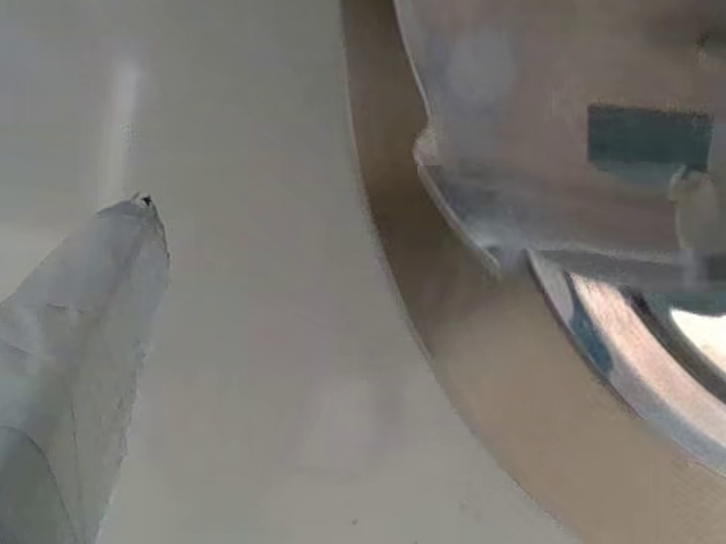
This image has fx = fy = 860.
### Need depth of pixel (208, 286) from the camera. (Unit: meters)
0.192 meters.

### Report the depth value at pixel (288, 12). (Unit: meters)
0.187 meters.

### Tell me the distance from the viewpoint to pixel (52, 66). (Unit: meters)
0.182 meters.

### pixel (313, 21) further than 0.4 meters from cam
(Y/N)
N.

### Next, the distance between pixel (313, 21) and pixel (219, 452). (Unit: meters)
0.098 meters.

### Is pixel (219, 452) more distant from the camera than 0.08 meters? (Y/N)
Y.

### Find the depth of pixel (123, 57). (Unit: meters)
0.184 meters.

### what's the real distance pixel (288, 12) to pixel (208, 286)
(Unit: meters)
0.062 meters.

